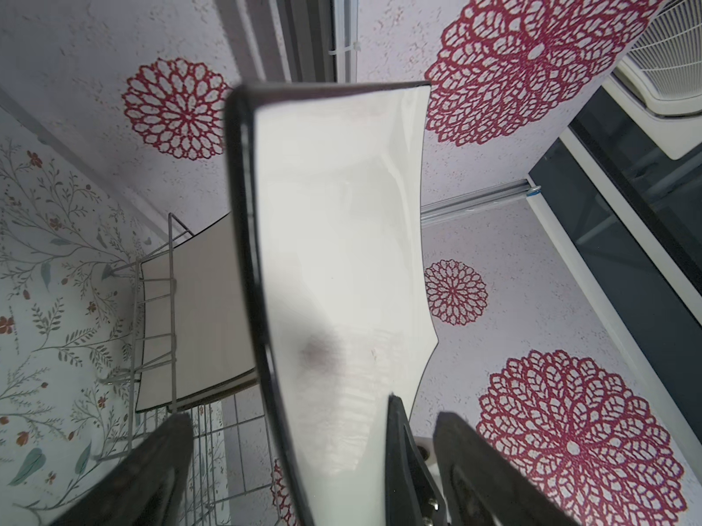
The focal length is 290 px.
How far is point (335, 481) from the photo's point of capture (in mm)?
107

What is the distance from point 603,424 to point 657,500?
0.432 ft

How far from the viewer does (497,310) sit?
810 mm

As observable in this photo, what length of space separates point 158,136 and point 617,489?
107.2 centimetres

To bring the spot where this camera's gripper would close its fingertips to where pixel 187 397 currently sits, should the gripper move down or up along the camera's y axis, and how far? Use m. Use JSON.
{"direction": "down", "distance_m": 0.106}

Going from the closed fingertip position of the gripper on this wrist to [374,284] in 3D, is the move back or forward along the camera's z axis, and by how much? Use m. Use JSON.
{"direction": "forward", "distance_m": 0.067}

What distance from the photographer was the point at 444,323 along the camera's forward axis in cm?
79.8

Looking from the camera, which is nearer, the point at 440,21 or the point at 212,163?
the point at 440,21

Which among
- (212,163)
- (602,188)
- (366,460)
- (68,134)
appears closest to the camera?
(366,460)

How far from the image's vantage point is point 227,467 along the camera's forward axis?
0.624 meters

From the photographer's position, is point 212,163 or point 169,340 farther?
point 212,163

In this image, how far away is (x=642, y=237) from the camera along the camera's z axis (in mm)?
1827

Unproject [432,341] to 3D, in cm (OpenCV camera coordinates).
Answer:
(7.5, 7.1, 29.6)

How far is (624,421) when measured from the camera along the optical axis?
0.722 m

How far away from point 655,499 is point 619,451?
8.2cm

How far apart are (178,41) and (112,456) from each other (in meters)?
0.496

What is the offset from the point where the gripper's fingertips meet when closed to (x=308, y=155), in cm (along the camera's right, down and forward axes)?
(0.2, -7.5, -2.3)

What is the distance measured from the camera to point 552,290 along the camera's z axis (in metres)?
0.830

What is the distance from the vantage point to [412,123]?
192mm

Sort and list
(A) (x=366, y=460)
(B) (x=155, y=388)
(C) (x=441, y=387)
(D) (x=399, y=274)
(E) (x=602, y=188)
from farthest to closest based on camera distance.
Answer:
1. (E) (x=602, y=188)
2. (C) (x=441, y=387)
3. (B) (x=155, y=388)
4. (D) (x=399, y=274)
5. (A) (x=366, y=460)

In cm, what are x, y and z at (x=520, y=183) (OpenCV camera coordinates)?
(48.2, -21.8, 92.9)

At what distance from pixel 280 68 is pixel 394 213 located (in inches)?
14.09

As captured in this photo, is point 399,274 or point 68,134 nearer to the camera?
point 399,274

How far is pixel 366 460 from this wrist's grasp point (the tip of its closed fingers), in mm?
71

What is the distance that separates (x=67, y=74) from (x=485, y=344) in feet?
3.008

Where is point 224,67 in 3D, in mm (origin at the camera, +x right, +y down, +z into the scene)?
(-177, -255, 390)

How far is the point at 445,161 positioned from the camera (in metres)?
0.726
